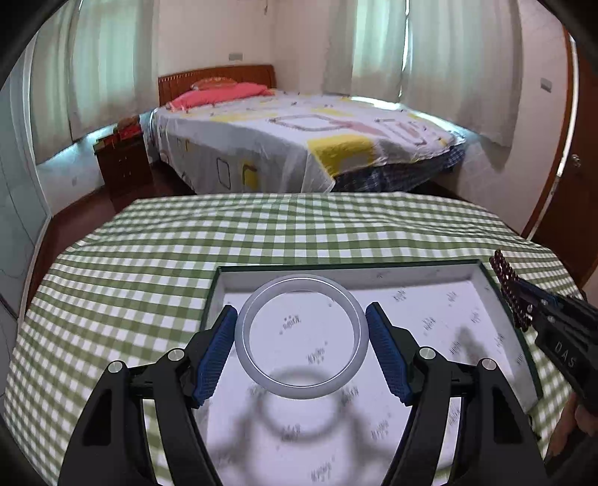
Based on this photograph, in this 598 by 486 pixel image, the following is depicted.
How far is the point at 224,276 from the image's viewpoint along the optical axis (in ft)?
0.757

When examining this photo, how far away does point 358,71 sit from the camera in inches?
55.27

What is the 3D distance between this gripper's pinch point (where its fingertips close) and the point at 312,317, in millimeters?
99

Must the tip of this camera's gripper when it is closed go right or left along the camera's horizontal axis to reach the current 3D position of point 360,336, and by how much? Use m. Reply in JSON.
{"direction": "right", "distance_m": 0.032}

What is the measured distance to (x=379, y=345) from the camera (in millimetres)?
90

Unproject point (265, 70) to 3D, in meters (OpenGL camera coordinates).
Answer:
(-0.431, 2.109, -2.054)

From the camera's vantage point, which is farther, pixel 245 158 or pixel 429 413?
pixel 245 158

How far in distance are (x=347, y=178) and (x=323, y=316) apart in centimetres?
41.1

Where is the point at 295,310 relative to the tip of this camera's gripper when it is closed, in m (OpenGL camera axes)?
(-0.007, -0.026, -0.099)

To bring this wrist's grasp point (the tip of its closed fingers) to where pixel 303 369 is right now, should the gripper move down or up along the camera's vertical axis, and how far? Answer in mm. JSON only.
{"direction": "down", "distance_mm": 70}

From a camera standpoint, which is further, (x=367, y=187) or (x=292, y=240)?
(x=367, y=187)

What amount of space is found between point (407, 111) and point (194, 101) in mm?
1660

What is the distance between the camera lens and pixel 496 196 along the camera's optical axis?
119.1 cm

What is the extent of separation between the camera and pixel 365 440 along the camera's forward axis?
0.433 ft

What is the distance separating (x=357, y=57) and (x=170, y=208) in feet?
6.207

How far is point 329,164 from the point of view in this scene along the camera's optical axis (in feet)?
1.575

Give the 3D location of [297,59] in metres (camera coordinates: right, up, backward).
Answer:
(-0.054, 2.063, -1.838)

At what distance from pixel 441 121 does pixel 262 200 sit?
157.5 cm

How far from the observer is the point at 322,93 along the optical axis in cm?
183.7

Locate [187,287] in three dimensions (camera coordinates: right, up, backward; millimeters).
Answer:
(-137, -44, -247)

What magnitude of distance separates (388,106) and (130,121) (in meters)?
2.125

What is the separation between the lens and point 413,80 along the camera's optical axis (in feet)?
3.845

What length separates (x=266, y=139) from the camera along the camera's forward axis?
51.8cm

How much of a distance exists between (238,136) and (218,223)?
0.399 metres

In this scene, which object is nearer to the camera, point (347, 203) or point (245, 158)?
point (347, 203)

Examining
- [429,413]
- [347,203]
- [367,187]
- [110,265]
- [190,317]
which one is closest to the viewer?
[429,413]

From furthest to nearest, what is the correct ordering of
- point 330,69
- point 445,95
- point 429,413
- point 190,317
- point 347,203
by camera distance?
point 330,69
point 445,95
point 347,203
point 190,317
point 429,413
